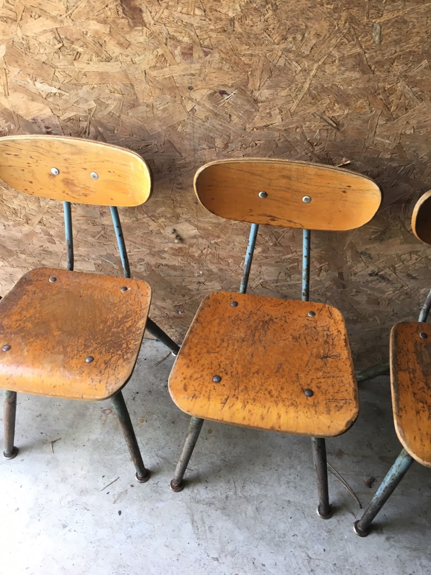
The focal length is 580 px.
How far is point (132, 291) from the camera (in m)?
1.13
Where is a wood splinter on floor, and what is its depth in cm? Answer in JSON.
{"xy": [344, 483], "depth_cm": 119.4}
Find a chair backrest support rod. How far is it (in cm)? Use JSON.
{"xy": [306, 264], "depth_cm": 109.8}
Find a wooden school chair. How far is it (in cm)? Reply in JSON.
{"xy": [272, 331], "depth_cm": 106.4}
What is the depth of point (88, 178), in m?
1.07
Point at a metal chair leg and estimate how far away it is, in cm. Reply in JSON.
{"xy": [383, 493], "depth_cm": 103.5}
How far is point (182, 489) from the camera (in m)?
1.18
